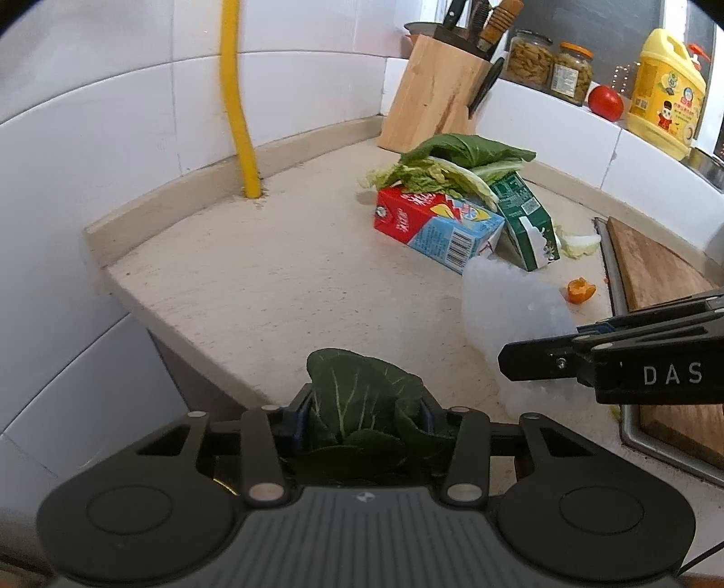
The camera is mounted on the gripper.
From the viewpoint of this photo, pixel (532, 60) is 0.412 meters away.
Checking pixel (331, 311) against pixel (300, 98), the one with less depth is pixel (331, 311).
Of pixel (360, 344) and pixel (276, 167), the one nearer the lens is pixel (360, 344).
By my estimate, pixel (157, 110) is 0.233 meters from the camera.
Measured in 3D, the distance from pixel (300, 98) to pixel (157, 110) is 0.222 meters.
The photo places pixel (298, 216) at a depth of 0.332 meters.
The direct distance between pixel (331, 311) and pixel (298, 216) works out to 0.144 meters.
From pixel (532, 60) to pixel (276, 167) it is 0.481 meters.
